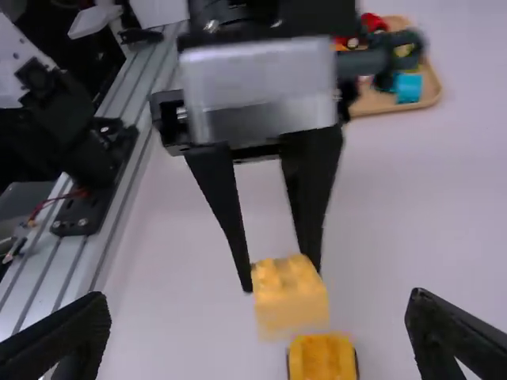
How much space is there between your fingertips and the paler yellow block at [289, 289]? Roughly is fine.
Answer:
0.05 metres
